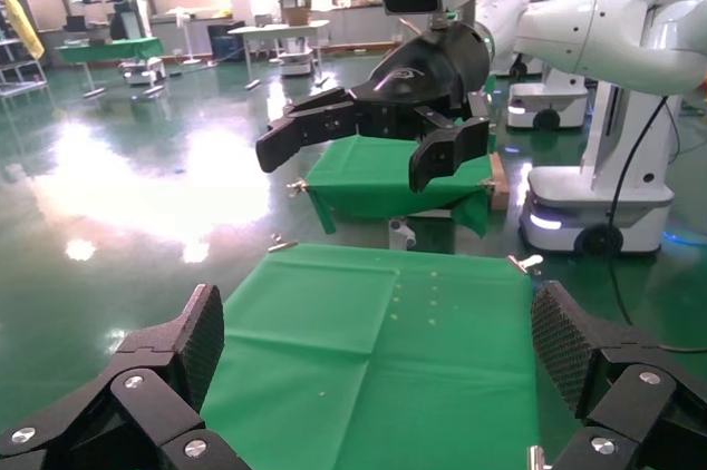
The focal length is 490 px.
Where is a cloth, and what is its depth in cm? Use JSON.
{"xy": [356, 178], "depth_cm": 143.3}
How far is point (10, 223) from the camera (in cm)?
257.3
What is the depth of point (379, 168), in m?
1.489
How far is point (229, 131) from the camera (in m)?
3.825
